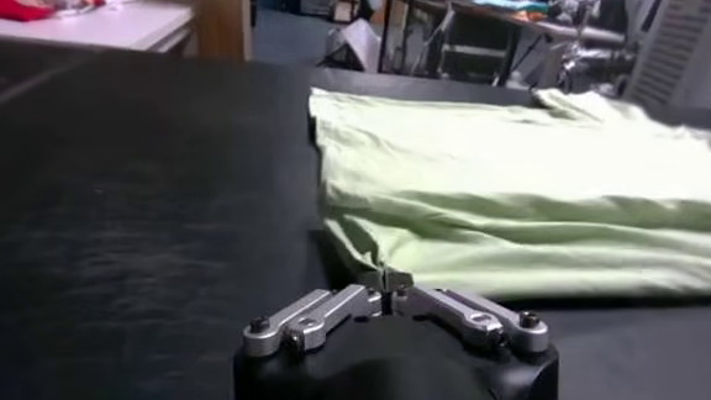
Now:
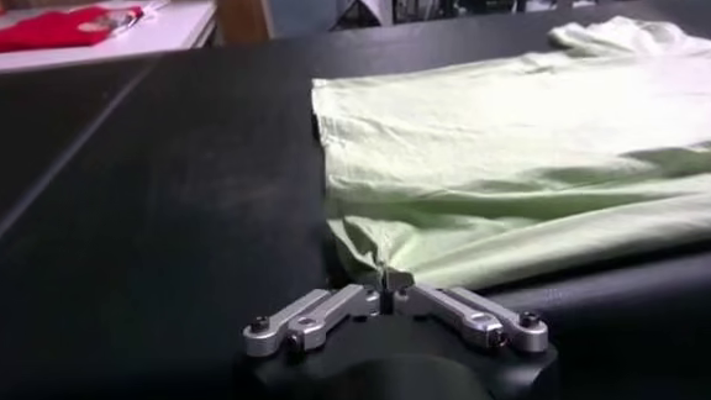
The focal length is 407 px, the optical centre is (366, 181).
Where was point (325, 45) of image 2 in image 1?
[298, 78]
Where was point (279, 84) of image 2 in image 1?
[231, 112]
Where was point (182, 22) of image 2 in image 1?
[147, 21]
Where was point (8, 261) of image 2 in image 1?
out of view
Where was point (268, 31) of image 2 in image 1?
[244, 52]
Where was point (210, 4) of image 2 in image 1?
[186, 10]
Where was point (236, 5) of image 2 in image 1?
[216, 20]
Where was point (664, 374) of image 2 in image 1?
out of view
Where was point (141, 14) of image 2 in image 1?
[102, 2]
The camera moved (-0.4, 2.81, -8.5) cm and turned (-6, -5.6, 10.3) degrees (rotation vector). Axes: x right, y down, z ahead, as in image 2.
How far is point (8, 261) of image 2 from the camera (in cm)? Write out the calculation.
Same point in image 1: out of view, so can't triangulate
Depth by eye ≈ 27.0 cm
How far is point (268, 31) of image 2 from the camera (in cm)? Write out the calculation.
Same point in image 1: (244, 52)
Lens distortion: small
With the camera's turn undone = (244, 52) rotated by (6, 5.6, -10.3) degrees = (258, 29)
Shift in x = 258 − 268 = -10 px
Pixels from centre = 258 − 366 = -108 px
Depth = (focal length × move right − pixels from centre × move ahead) / shift = (407 × (-0.4) − (-108) × (-8.5)) / (-10) = (-162.8 − 918) / (-10) = -1080.8 / (-10) = 108.1 cm
